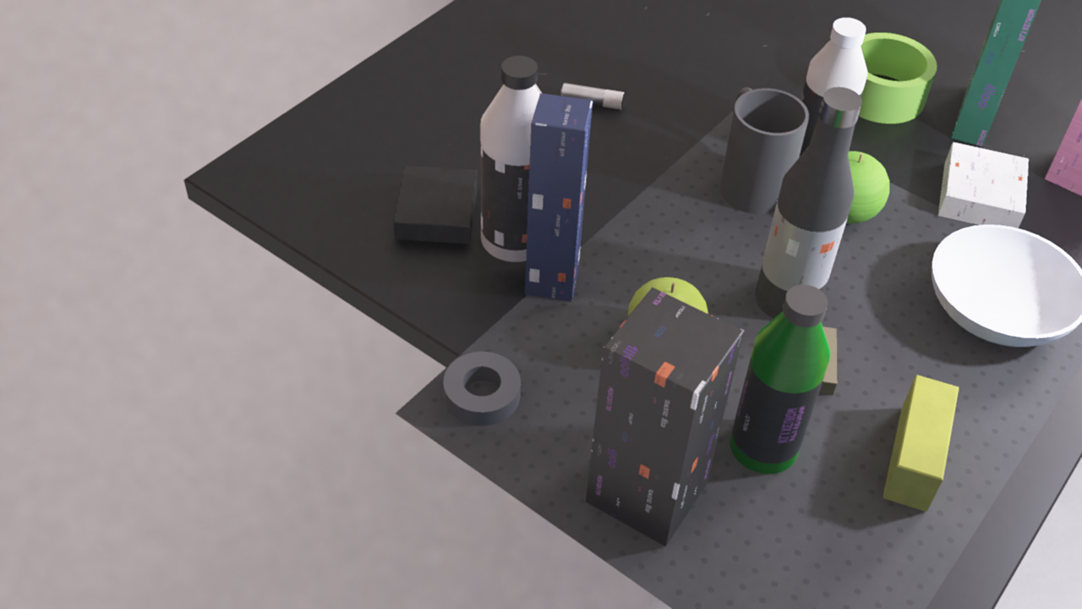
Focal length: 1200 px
Please compare the box @ (556, 194) and point (358, 314) and say which is nearer to the camera. The box @ (556, 194).
Let me know the depth of the bowl @ (1008, 285). Measure in inches. 44.2 inches.
Can you measure the bowl @ (1008, 285) to the mug @ (762, 150), in inches? 10.3 inches.
